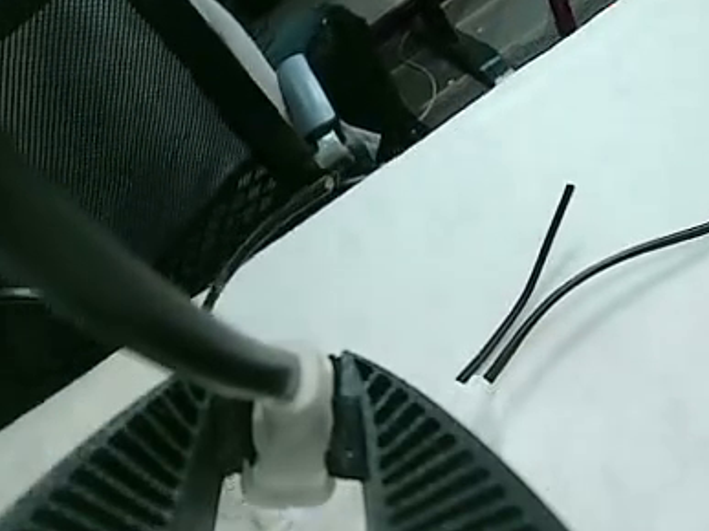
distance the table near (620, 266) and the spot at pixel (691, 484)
Roughly 94 mm.

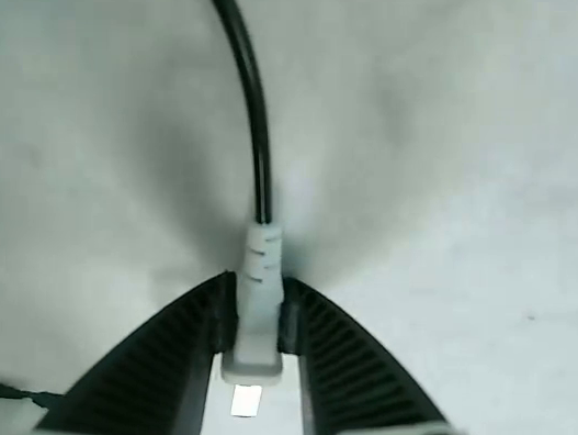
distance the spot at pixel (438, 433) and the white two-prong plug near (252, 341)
Roughly 51 mm.

